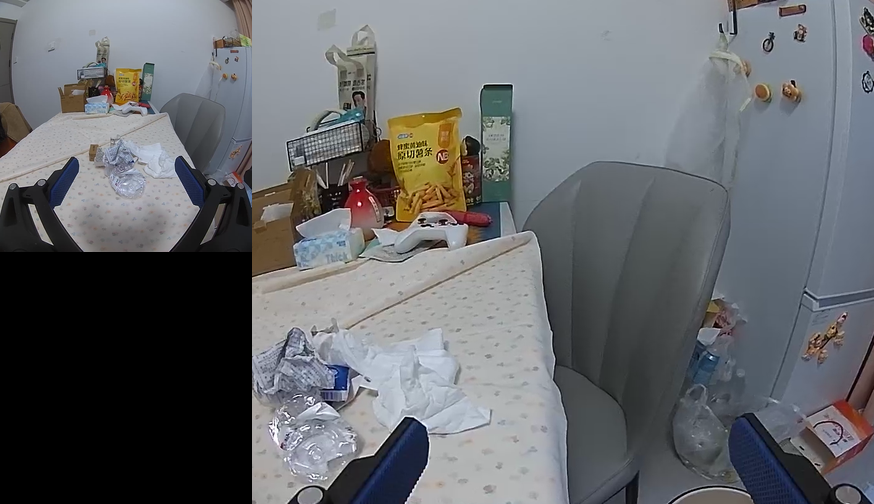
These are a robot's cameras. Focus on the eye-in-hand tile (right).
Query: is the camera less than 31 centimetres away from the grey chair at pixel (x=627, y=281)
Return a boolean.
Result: False
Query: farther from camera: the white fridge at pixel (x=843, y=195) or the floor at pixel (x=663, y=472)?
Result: floor
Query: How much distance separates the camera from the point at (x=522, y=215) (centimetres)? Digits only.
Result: 122.0
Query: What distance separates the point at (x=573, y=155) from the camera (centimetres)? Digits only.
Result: 118.8
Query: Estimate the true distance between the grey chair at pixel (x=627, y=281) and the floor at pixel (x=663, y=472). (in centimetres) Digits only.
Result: 69.7
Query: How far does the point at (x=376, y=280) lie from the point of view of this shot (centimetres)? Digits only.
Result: 55.6
